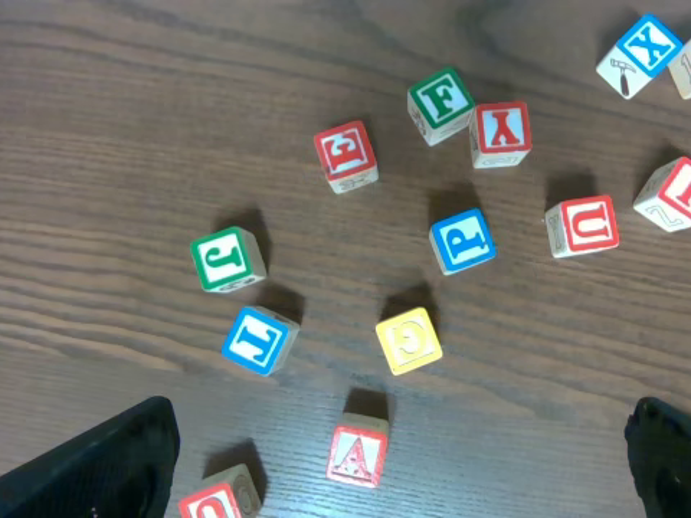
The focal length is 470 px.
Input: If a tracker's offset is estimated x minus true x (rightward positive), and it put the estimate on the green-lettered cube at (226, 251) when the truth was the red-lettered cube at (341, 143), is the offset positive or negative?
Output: negative
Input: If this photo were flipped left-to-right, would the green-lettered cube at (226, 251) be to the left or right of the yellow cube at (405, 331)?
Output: right
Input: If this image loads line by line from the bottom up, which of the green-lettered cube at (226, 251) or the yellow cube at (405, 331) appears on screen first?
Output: the yellow cube
